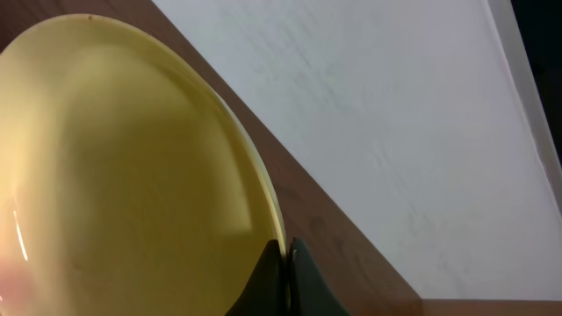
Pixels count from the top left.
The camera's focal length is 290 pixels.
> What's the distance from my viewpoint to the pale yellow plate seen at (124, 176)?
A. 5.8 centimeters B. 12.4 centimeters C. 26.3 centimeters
B. 12.4 centimeters
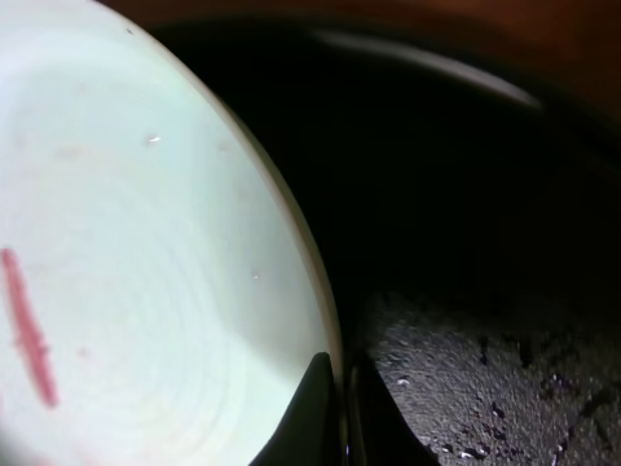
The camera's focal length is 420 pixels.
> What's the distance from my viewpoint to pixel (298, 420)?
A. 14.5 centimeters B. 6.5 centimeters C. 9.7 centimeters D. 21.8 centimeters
B. 6.5 centimeters
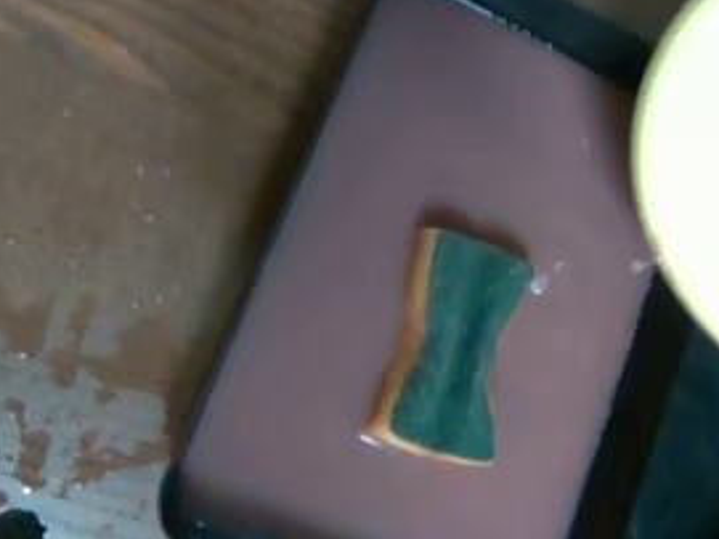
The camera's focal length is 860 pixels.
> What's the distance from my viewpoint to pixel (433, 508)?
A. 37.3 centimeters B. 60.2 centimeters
A. 37.3 centimeters
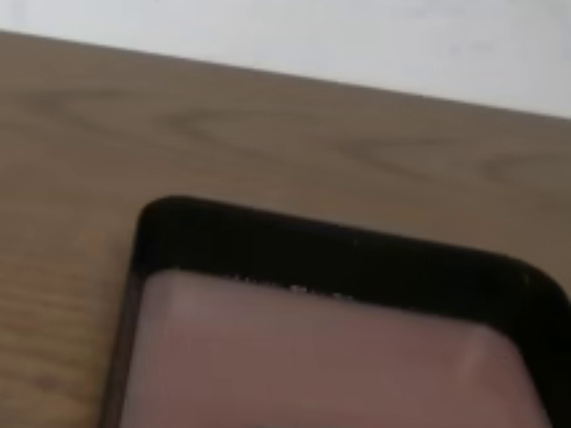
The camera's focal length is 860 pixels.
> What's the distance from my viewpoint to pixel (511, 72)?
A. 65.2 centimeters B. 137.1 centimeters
A. 65.2 centimeters
